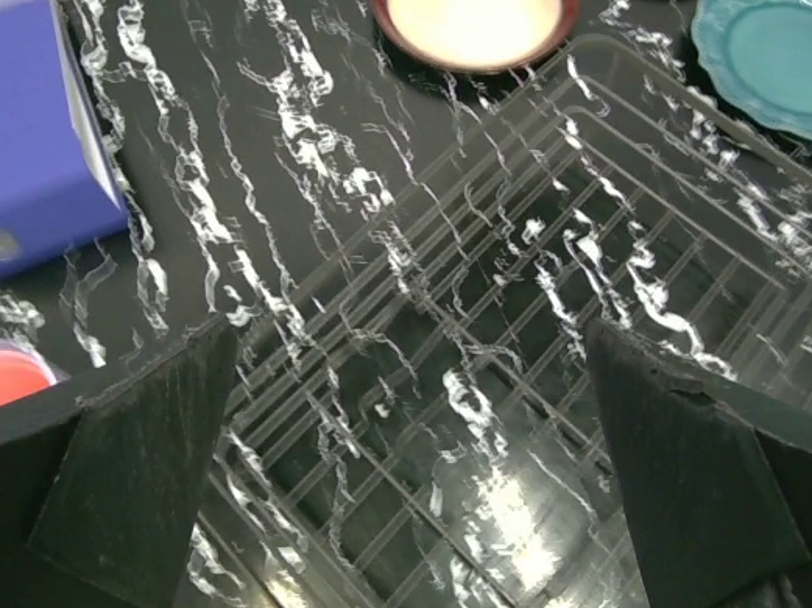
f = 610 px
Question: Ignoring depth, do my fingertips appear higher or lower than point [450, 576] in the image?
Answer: higher

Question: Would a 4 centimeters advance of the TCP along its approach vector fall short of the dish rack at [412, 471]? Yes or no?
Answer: yes

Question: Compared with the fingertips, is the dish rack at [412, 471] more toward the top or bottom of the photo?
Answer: bottom

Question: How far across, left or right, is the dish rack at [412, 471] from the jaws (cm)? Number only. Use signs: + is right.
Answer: -0.4

